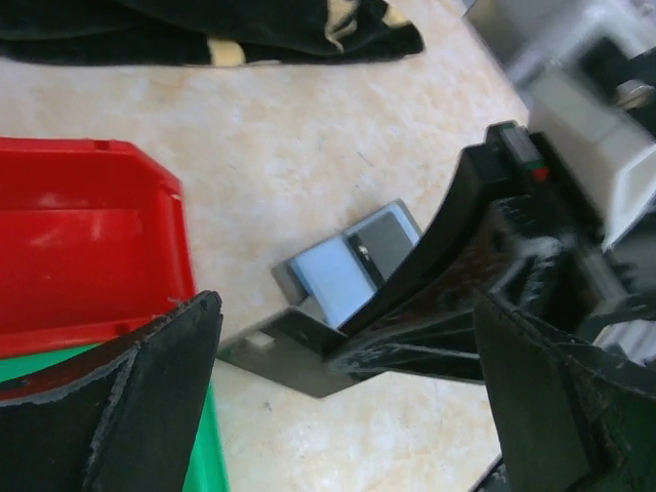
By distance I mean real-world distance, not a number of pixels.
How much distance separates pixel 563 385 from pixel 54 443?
90mm

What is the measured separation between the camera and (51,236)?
1.010ft

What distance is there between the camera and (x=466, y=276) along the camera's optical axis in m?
0.153

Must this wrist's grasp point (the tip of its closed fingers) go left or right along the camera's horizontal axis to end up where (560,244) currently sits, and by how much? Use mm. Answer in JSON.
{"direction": "right", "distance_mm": 61}

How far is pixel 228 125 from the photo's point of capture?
412mm

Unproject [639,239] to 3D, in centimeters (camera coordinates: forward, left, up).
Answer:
(14.7, -10.7, 0.2)

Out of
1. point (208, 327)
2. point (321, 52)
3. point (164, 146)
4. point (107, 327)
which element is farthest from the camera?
point (321, 52)

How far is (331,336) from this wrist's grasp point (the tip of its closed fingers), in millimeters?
59

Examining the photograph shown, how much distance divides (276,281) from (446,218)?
0.234 m

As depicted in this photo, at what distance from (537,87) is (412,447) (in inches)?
14.22

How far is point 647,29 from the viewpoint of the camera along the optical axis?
88mm

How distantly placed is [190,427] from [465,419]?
36.9 cm

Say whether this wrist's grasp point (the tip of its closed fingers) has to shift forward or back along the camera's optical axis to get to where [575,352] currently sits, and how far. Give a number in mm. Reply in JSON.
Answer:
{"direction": "back", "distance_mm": 58}

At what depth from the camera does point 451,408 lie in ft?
1.384

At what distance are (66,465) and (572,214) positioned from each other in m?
0.138

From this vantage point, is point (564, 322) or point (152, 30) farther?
point (152, 30)

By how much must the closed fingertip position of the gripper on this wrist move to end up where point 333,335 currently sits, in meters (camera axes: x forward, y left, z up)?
(0.054, 0.004, -0.022)

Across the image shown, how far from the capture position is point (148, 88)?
15.18 inches

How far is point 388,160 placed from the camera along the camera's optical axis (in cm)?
49.9

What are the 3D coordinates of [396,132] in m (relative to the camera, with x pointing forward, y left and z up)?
(0.523, -0.081, 0.134)

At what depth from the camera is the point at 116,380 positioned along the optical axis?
84mm

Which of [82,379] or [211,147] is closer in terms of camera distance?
[82,379]

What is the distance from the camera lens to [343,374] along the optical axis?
224 millimetres

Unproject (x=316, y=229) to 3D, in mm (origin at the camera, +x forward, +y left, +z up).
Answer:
(418, 11, 16)

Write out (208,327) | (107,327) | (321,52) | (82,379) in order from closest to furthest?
(82,379) → (208,327) → (107,327) → (321,52)
